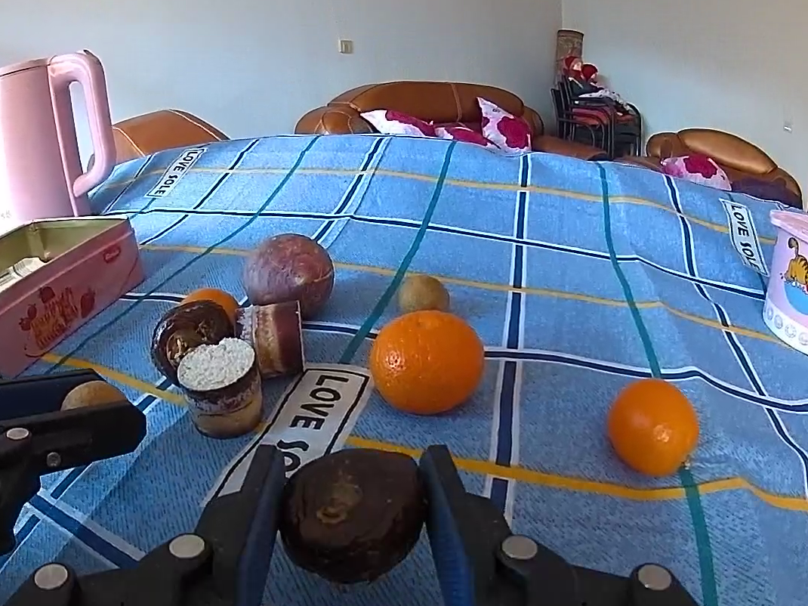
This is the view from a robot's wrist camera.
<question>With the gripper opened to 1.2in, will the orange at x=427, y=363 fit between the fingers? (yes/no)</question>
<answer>No</answer>
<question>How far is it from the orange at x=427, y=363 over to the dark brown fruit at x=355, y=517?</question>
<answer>4in</answer>
